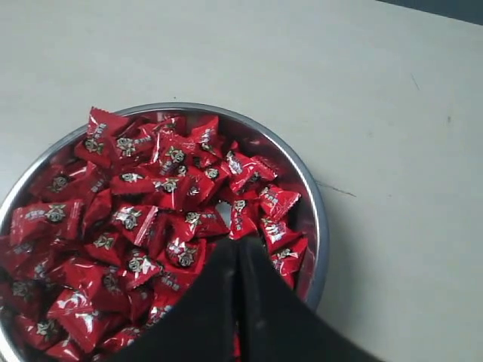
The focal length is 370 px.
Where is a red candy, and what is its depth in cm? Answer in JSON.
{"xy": [38, 220], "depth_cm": 25.0}
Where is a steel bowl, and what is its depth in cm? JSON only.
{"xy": [255, 139], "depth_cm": 31.3}
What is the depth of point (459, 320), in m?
0.263
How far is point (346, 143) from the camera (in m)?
0.352
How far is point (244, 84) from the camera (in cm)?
39.7
